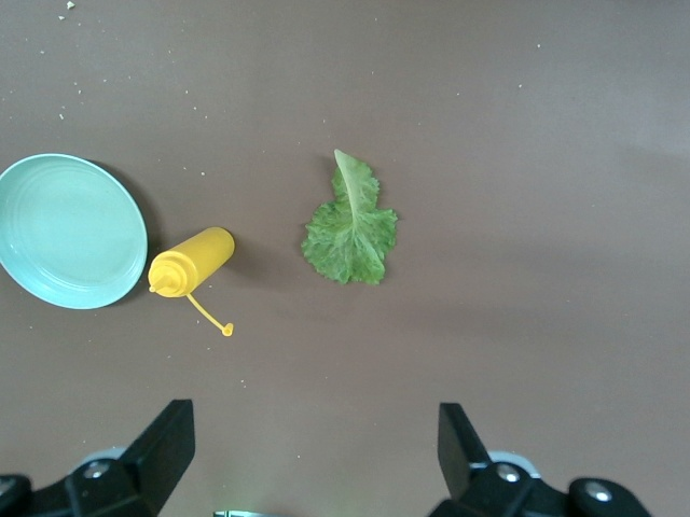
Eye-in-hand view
To line the gripper up with the yellow squeeze bottle, it needs to move 14.7 centimeters left.
To line the gripper up with the green lettuce leaf, it needs to move 1.8 centimeters right.
The along-axis distance from the fingertips to the green lettuce leaf works out to 36.0 centimeters.
The yellow squeeze bottle lies ahead of the gripper tips, along the gripper axis, by 24.0 centimeters.
In image space, the end effector points at the yellow squeeze bottle after moving up.
